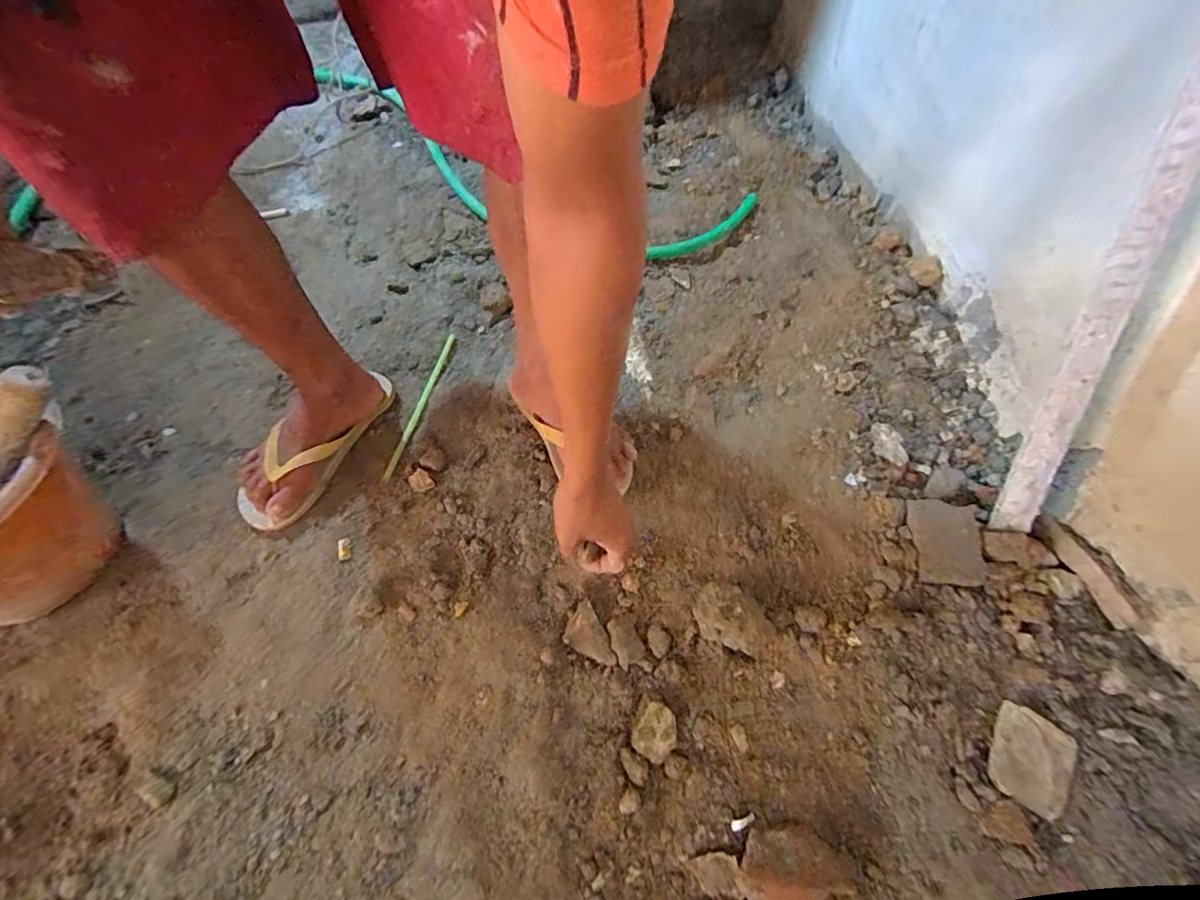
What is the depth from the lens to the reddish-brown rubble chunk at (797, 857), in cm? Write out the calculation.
Edges: (739, 866), (852, 866)
Actual size parallel to the image plane ~ 10.6 cm
Size in pixels = 852 - 739 = 113 px
Focal length ~ 530 px
Depth = focal length * actual size / size in pixels = 530 * 10.6 / 113 = 49.7 cm
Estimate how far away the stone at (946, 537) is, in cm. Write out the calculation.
Edges: (940, 500), (940, 584)
Actual size parallel to the image plane ~ 10.3 cm
Size in pixels = 584 - 500 = 84 px
Depth = focal length * actual size / size in pixels = 530 * 10.3 / 84 = 65.0 cm
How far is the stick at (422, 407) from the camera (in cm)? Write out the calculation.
Edges: (454, 335), (385, 481)
Actual size parallel to the image plane ~ 23.4 cm
Size in pixels = sqrt((454 - 385)**2 + (481 - 335)**2) = 161 px
Depth = focal length * actual size / size in pixels = 530 * 23.4 / 161 = 77.0 cm
